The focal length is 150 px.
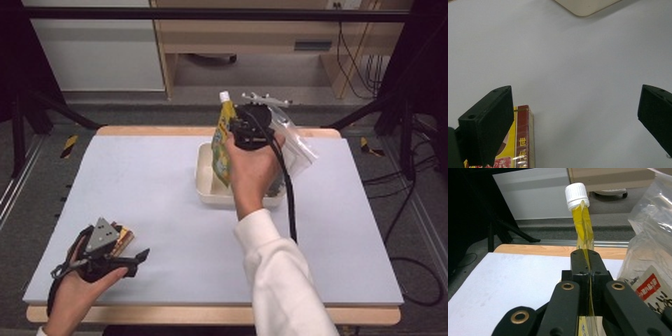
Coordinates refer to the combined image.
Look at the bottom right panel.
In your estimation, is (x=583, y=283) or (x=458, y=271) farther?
(x=458, y=271)

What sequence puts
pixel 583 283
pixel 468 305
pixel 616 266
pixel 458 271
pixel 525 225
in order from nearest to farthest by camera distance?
pixel 583 283
pixel 616 266
pixel 468 305
pixel 458 271
pixel 525 225

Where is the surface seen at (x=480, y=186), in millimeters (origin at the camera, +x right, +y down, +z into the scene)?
(-615, -510, 1217)

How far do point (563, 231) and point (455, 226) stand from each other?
37.26 inches

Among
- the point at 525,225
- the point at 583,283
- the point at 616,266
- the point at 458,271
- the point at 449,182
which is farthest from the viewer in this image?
the point at 525,225

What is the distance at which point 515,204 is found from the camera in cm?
159.6

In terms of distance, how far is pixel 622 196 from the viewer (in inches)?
66.85

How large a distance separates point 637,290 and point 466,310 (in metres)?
0.43

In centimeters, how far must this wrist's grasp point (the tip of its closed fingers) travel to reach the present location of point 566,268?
30.9

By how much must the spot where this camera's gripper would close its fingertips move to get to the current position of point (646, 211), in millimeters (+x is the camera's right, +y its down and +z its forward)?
(53, -41, 5)

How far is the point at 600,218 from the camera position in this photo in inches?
60.13

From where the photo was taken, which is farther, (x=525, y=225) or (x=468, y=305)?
(x=525, y=225)

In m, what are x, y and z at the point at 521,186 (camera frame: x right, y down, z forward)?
(-0.348, -0.604, 1.421)

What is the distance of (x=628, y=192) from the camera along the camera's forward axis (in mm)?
1716

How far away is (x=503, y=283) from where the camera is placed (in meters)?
0.45

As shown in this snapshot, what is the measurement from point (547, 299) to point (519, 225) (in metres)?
1.55

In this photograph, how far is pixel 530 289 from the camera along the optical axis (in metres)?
0.40

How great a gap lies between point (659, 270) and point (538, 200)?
148.8 cm

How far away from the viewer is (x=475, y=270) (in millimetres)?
511

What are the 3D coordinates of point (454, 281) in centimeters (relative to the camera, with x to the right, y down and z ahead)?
(-94.1, 26.6, 140.6)

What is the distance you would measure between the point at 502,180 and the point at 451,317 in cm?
132.9

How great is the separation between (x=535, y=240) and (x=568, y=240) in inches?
12.82

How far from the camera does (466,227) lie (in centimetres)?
144.8

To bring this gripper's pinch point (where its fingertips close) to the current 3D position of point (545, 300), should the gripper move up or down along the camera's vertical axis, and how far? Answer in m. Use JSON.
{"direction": "down", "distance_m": 0.108}

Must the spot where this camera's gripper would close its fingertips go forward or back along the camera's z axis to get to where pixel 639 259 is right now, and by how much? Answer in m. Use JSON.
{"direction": "forward", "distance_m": 0.034}

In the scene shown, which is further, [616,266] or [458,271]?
[458,271]

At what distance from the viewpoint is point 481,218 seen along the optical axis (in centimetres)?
155.9
